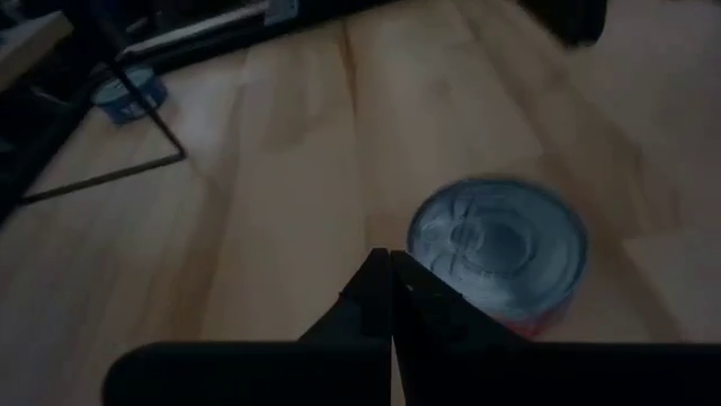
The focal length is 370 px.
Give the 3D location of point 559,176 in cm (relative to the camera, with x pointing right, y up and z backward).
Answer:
(12.7, 1.9, -23.4)

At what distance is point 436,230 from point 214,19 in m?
0.565

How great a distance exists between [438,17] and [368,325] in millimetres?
444

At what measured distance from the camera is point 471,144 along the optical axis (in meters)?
0.273

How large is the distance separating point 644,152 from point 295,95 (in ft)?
1.018

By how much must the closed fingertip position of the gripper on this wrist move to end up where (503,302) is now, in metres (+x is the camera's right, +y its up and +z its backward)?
(0.051, -0.023, -0.048)

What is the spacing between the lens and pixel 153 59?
0.535 m

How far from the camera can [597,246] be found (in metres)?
0.197

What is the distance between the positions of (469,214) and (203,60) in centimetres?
49.9

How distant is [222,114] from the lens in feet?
1.330

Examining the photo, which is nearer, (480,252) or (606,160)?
(480,252)

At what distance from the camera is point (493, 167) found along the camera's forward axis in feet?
0.829

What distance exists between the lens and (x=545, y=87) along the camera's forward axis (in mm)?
295

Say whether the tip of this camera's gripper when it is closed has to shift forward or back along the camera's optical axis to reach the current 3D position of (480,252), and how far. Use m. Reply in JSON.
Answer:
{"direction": "forward", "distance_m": 0.062}

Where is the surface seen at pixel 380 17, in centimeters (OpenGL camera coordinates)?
(2.2, 24.3, -46.8)

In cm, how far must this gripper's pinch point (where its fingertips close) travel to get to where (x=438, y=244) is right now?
7.8

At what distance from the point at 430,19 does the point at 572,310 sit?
0.369 meters

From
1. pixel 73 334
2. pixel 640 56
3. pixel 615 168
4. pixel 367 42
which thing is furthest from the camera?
pixel 367 42

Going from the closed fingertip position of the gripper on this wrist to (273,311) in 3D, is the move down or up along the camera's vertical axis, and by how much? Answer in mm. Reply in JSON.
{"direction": "down", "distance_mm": 45}

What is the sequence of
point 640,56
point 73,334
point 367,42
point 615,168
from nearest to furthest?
point 615,168, point 73,334, point 640,56, point 367,42

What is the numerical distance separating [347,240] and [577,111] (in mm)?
195

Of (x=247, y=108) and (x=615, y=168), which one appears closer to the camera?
(x=615, y=168)

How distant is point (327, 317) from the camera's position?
2.61 inches

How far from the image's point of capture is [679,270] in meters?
0.178

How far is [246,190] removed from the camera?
307 millimetres

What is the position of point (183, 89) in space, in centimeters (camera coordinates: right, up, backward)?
(-23.7, 15.4, -47.9)

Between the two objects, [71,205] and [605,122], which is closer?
[605,122]
